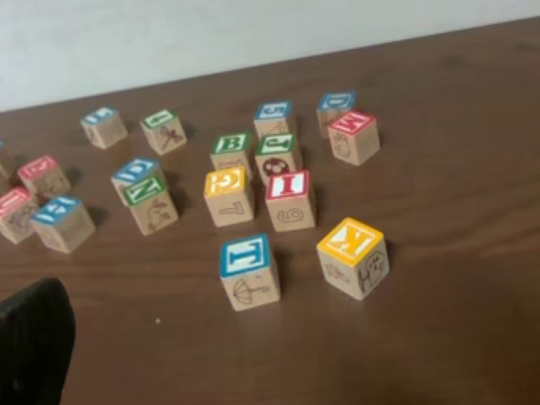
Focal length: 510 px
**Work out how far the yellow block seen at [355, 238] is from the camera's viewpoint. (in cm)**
30.4

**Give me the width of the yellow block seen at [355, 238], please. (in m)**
0.028

